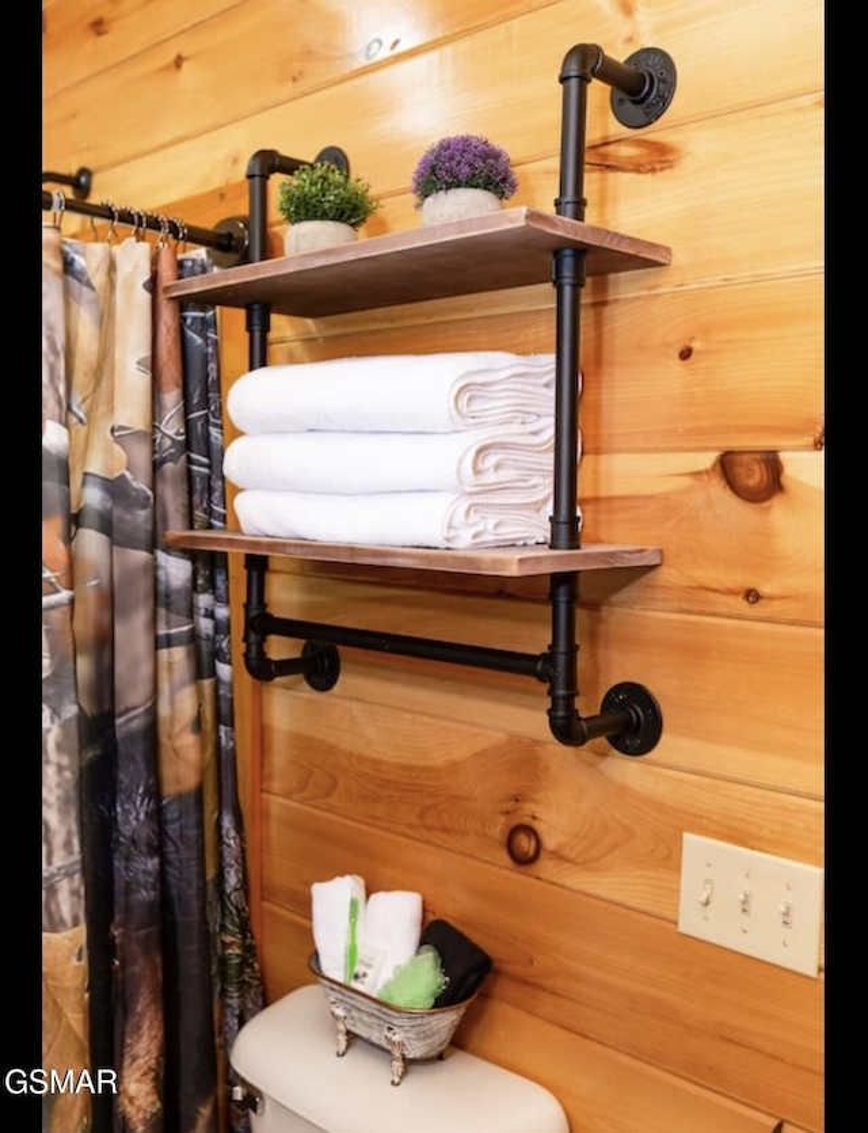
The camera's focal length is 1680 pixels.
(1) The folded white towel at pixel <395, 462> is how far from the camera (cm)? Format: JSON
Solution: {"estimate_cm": 181.4}
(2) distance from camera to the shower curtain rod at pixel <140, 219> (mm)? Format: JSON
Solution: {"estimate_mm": 2203}
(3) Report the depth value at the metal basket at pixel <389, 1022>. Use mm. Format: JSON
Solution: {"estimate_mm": 1953}
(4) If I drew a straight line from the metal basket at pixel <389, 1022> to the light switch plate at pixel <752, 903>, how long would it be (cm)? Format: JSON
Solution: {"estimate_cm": 45.7}
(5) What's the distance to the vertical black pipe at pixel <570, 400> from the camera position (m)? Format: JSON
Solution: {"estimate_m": 1.761}
